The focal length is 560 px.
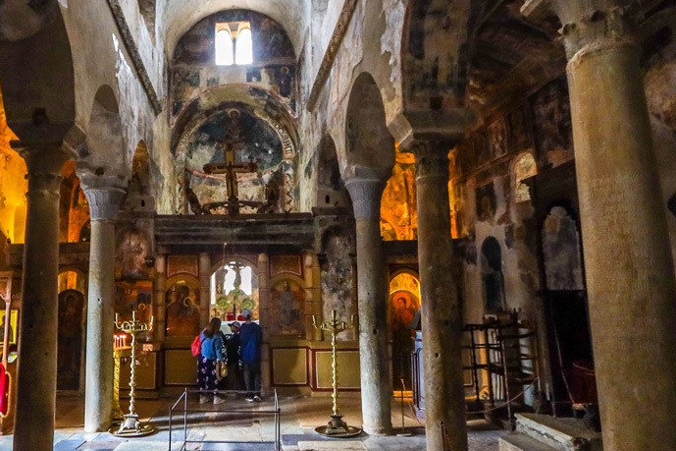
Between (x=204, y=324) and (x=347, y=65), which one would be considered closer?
(x=347, y=65)

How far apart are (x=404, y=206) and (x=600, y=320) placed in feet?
49.3

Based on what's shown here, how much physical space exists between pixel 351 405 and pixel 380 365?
310 centimetres

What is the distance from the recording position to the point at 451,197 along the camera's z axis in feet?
47.6

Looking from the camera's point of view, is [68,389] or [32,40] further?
[68,389]

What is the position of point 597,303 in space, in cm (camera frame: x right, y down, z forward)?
(150, 46, 351)

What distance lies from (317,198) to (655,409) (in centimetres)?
1062

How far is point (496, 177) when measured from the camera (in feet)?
40.5

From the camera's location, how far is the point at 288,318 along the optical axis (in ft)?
44.4

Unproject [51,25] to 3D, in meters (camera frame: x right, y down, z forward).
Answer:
(-3.30, -2.31, 6.10)

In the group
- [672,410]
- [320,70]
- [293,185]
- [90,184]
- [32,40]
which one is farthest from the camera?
[293,185]

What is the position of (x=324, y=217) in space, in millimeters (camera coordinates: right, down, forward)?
(-372, -186, 13479)

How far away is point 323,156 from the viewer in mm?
12832

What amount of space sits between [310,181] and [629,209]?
11790mm

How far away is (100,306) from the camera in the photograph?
910 cm

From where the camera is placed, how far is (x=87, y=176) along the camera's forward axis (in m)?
9.23

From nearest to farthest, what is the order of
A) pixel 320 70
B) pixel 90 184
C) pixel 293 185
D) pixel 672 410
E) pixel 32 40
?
pixel 672 410, pixel 32 40, pixel 90 184, pixel 320 70, pixel 293 185

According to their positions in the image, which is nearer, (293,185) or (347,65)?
(347,65)

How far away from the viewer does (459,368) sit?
598 centimetres

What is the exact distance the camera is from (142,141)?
12.7 meters

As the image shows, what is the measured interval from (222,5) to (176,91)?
3.32 m

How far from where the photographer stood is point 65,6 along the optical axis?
6.16 m

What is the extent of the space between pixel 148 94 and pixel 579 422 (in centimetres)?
1090
